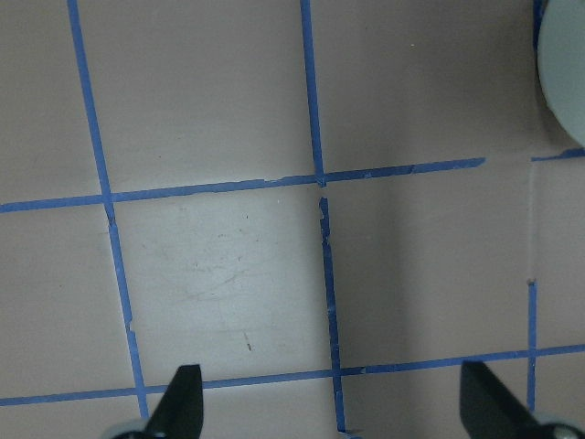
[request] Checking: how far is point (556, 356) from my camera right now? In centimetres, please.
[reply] 52.7
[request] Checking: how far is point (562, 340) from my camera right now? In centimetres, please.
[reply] 52.2
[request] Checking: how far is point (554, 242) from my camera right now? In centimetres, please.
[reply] 49.7
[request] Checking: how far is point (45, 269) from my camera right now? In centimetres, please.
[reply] 49.3
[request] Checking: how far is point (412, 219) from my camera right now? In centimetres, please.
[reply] 49.0
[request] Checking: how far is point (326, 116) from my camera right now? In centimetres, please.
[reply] 46.6
